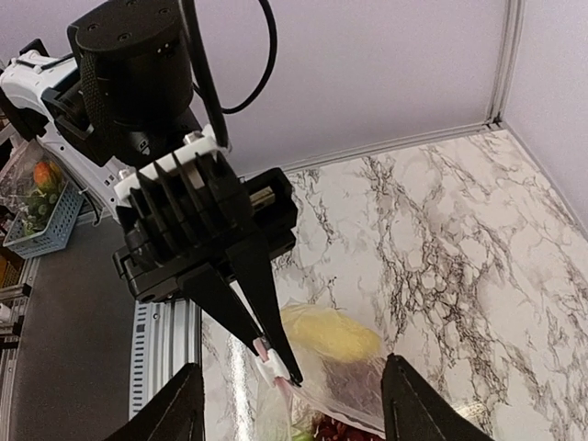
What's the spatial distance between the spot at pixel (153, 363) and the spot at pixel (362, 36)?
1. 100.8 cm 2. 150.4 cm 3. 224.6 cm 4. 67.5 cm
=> 4.
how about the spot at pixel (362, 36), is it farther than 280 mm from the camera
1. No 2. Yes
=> 2.
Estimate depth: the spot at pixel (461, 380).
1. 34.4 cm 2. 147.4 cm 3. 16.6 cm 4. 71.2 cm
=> 1.
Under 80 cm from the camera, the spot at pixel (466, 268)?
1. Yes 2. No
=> 1.
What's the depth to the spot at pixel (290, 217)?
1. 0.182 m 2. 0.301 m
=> 1.
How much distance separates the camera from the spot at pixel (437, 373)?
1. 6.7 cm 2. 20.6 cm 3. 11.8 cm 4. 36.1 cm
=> 4.
